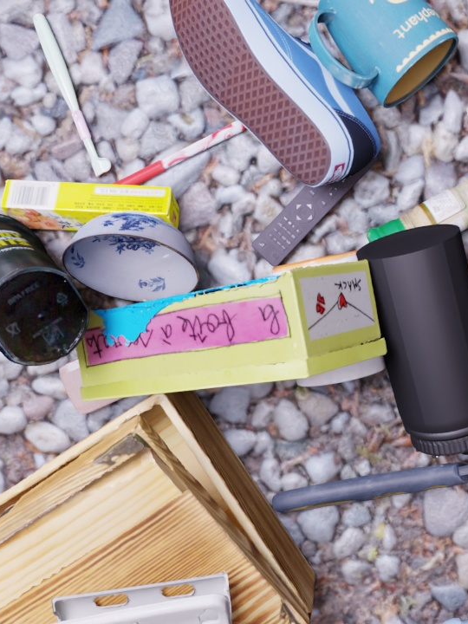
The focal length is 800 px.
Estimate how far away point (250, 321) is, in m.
0.582
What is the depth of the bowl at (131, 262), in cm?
68.8
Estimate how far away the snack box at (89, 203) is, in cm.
70.6
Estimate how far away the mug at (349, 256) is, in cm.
69.1
